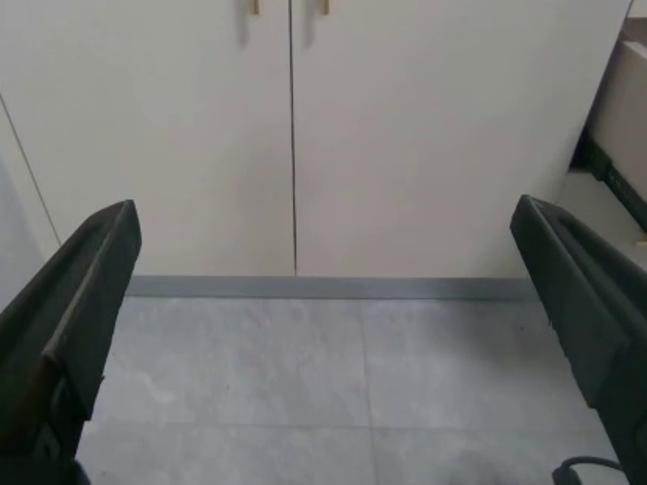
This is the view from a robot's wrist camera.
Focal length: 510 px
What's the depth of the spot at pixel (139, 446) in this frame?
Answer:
80.0 cm.
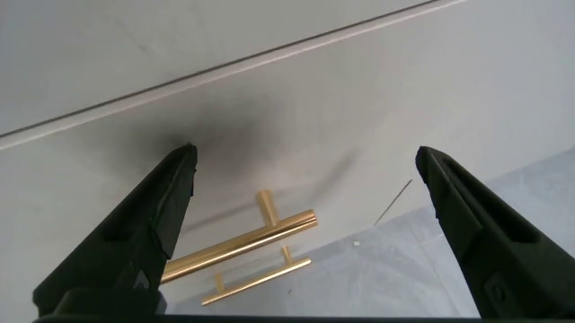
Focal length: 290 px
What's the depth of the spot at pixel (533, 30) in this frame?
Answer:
18.9 cm.
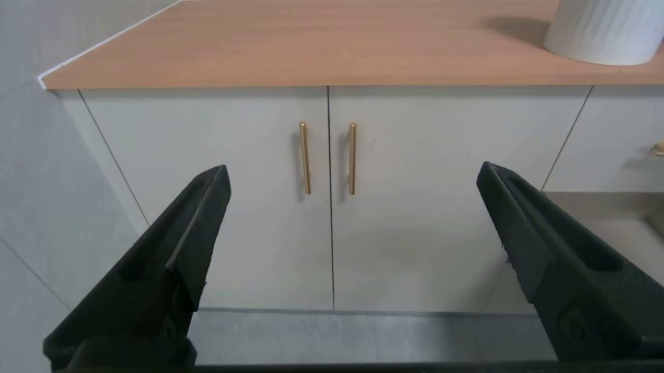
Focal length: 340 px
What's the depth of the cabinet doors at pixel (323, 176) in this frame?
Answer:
65.0 cm.
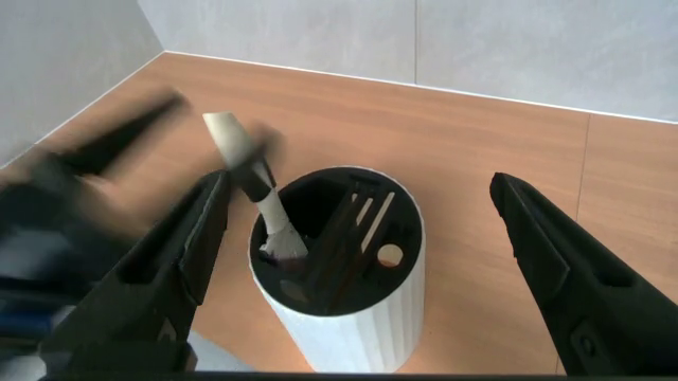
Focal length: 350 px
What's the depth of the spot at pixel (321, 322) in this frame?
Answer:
24.7 cm.
